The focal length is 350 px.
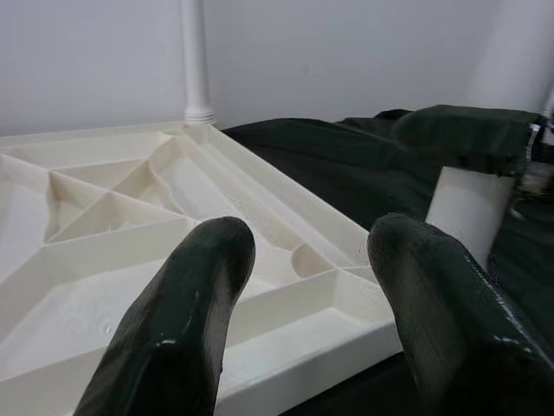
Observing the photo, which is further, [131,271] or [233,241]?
[131,271]

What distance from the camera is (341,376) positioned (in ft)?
0.642

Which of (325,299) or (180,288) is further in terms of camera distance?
(325,299)

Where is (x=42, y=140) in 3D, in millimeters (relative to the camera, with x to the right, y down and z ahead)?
(-326, -94, 481)

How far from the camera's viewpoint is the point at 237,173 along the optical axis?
437 millimetres

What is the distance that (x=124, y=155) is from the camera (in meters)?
0.495

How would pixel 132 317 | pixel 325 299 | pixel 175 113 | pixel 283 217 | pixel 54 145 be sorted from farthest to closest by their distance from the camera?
pixel 175 113 → pixel 54 145 → pixel 283 217 → pixel 325 299 → pixel 132 317

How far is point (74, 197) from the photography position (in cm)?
35.1

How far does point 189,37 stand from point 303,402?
53.3cm

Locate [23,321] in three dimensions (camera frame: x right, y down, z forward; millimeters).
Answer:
(-163, 71, 223)

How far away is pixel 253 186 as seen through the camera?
40.8 cm

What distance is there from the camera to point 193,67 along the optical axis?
21.93 inches

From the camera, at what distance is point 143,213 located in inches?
12.41

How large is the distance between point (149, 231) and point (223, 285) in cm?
22.6

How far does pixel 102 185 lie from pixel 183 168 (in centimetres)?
10.9

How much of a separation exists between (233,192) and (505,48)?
288mm

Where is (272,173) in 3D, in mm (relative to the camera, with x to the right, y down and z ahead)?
(-8, -40, 400)

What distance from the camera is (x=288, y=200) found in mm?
371

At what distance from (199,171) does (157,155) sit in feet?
0.190

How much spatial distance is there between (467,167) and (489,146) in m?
0.016

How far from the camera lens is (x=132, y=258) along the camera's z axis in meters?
0.281

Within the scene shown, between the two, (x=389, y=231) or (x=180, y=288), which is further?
(x=389, y=231)

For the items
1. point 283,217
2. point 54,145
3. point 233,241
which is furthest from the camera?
point 54,145
